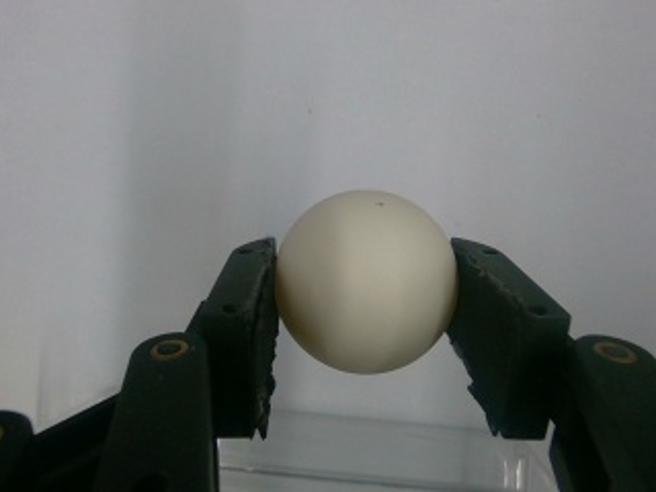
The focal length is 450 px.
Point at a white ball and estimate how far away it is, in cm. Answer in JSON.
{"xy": [363, 263], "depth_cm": 7.7}
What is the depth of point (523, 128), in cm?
24.3
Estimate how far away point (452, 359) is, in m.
0.252
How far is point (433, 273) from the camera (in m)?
0.080
